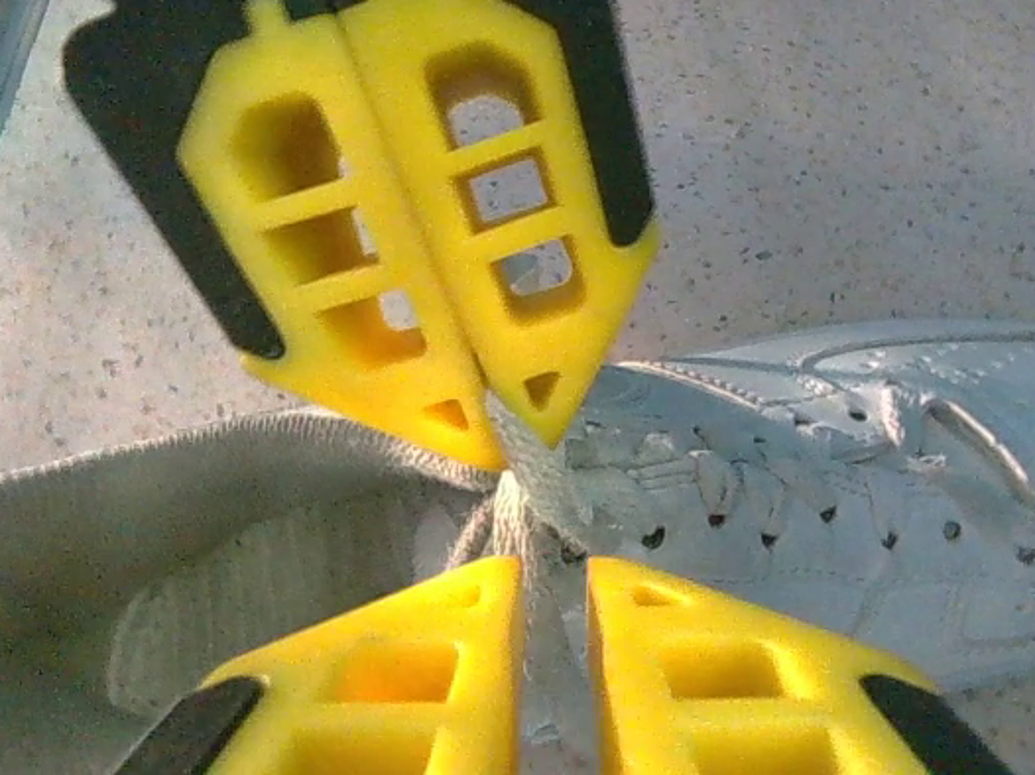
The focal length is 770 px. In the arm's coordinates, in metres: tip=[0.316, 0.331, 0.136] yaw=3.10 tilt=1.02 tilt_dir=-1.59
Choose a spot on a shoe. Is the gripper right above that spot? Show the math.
Shoe: at (937, 490)
Spot straight below the gripper: (562, 634)
Error right in the picture ~ 0.071 m
Error up in the picture ~ 0.029 m
Picture right, in the arm's axes = (cos(yaw), sin(yaw)) = (cos(3.10), sin(3.10)) = (-0.999, 0.042)
Picture up, in the arm's axes = (-sin(yaw), cos(yaw)) = (-0.042, -0.999)
Move = error right * picture right + error up * picture up = 0.071 * (-0.999, 0.042) + 0.029 * (-0.042, -0.999) = (-0.072, -0.026) m
Target = tip + move = (0.316, 0.331) + (-0.072, -0.026) = (0.244, 0.305) m
Distance to move = sqrt((-0.072)**2 + (-0.026)**2) = 0.077 m
Lined up (within 0.02 m)? 0.077 >= 0.02, so no
